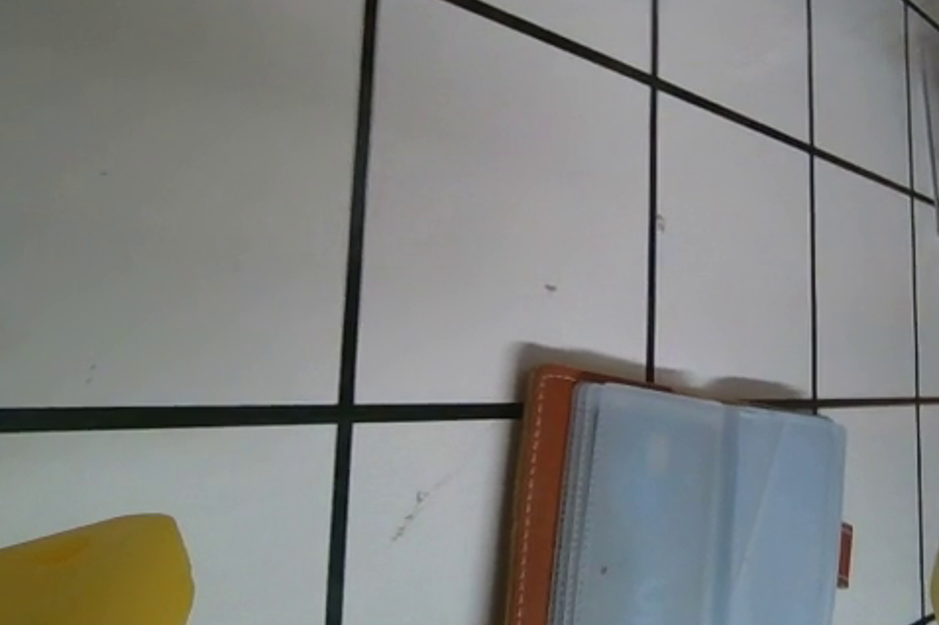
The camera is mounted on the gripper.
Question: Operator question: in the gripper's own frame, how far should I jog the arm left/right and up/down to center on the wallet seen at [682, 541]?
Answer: Right 3.5 cm and down 9.2 cm

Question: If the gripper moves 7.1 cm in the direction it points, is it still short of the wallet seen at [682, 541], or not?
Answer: Yes

